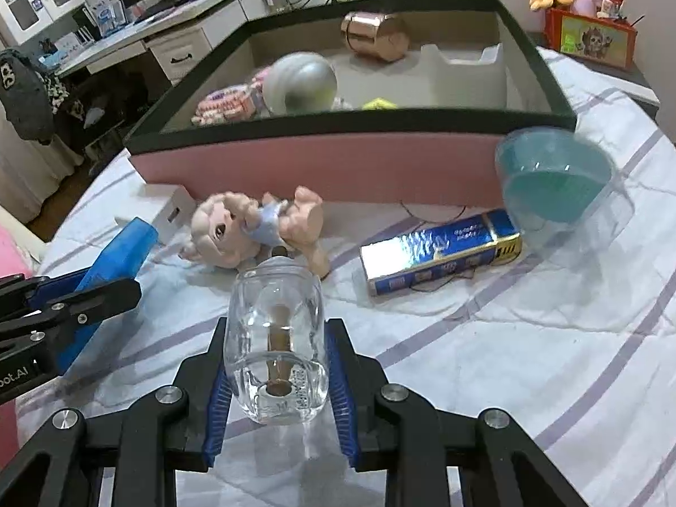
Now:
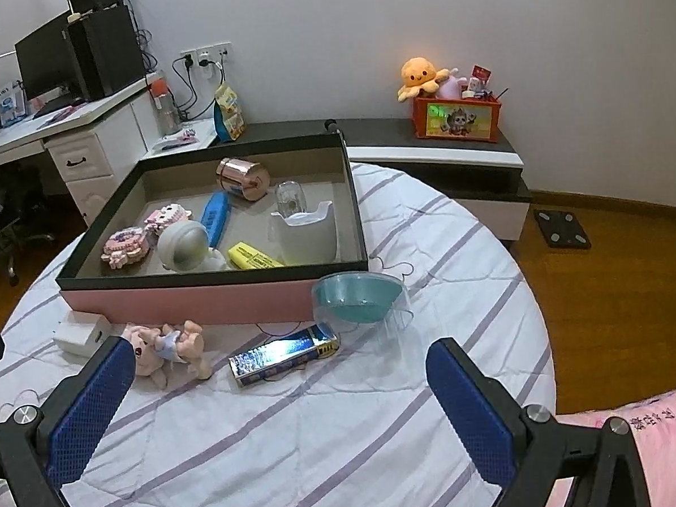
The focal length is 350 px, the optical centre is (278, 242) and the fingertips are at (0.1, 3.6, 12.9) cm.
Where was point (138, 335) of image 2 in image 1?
[223, 206]
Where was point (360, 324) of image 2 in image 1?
[548, 223]
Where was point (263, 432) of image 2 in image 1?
[403, 375]
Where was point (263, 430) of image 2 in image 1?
[403, 372]
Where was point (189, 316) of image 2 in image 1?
[302, 183]
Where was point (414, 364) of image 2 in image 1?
[619, 293]
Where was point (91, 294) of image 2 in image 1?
[170, 156]
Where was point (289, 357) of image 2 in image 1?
[453, 256]
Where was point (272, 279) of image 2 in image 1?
[435, 128]
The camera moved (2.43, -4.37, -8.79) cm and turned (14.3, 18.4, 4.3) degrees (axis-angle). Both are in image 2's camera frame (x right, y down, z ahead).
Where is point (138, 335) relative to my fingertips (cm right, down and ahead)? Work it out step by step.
Match in image 1: (223, 206)
Lens distortion: too large to triangulate
Estimated depth ≈ 25.2 cm
Right of the camera ≈ -11.0 cm
Down from the camera ≈ 7.3 cm
Offset = (right, down, depth) − fingertips = (-11.0, 7.3, 25.2) − (0.1, 3.6, 12.9) = (-11.1, 3.7, 12.3) cm
Would the fingertips close on that exact spot? no
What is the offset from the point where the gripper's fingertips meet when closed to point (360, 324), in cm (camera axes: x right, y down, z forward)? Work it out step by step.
Match in image 1: (548, 223)
Lens distortion: too large to triangulate
Estimated depth ≈ 26.6 cm
Right of the camera ≈ 6.5 cm
Down from the camera ≈ 6.5 cm
Offset = (right, down, depth) − fingertips = (6.5, 6.5, 26.6) − (0.1, 3.6, 12.9) = (6.4, 2.9, 13.7) cm
Would the fingertips close on that exact spot? no
